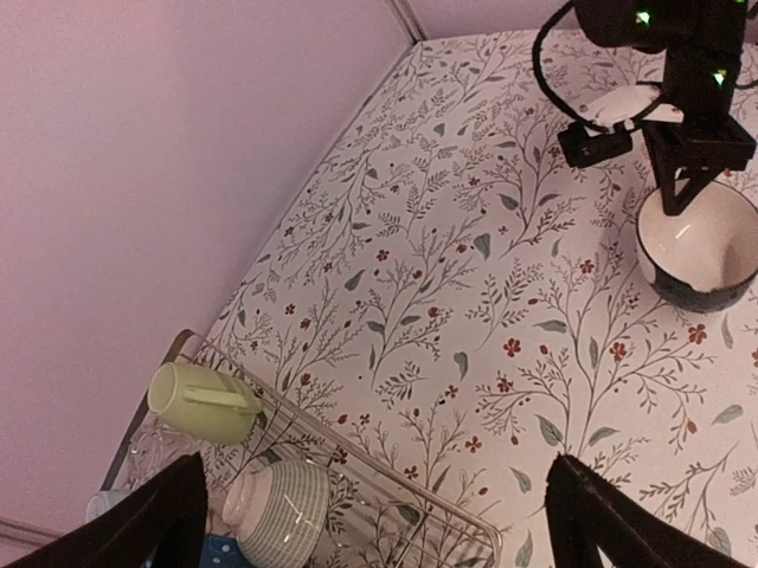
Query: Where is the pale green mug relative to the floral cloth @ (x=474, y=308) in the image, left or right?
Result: left
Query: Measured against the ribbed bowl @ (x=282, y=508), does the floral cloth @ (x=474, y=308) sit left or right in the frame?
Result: right
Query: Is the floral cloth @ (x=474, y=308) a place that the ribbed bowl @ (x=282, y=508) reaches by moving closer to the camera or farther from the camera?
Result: farther
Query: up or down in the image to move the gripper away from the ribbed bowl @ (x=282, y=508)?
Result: up
